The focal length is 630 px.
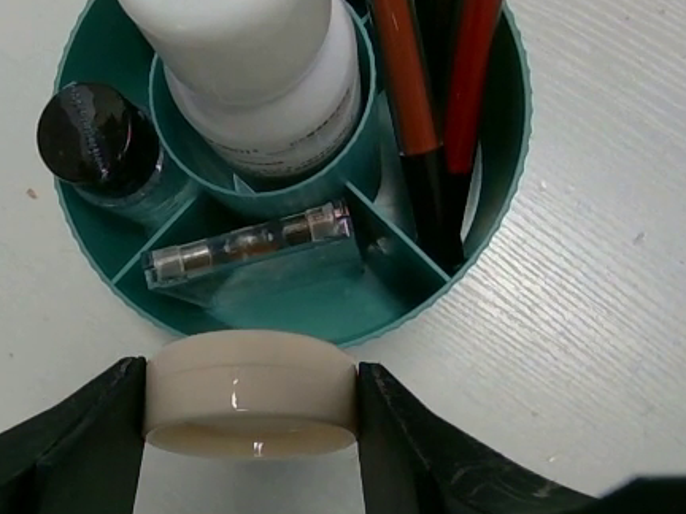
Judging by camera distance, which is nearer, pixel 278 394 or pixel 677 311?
pixel 278 394

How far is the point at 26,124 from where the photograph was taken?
11.72 inches

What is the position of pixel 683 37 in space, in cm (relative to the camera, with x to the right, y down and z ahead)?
(14.1, -9.1, 28.3)

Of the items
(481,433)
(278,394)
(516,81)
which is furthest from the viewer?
(481,433)

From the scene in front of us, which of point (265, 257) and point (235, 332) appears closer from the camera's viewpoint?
point (235, 332)

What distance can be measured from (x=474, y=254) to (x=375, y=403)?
0.074 metres

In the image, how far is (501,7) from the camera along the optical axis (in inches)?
7.50

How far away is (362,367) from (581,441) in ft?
0.548

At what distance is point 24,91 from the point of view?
0.300 metres

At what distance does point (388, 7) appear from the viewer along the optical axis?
18.7 centimetres

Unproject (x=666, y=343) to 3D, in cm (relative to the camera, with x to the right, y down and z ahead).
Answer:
(13.2, 3.6, 26.9)

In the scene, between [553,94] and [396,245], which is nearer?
[396,245]

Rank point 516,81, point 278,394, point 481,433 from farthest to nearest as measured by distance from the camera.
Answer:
1. point 481,433
2. point 516,81
3. point 278,394

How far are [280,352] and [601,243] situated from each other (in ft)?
0.633

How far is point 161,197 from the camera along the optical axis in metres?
0.209

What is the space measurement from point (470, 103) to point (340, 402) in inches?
4.26

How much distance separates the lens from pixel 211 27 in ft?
0.336

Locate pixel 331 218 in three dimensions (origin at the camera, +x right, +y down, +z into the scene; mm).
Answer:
(-4, -12, 192)

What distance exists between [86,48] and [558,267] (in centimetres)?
20.4

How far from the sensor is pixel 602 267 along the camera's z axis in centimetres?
27.4

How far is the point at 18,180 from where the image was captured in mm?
295

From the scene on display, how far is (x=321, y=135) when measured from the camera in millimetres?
151

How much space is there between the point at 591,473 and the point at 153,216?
0.675ft
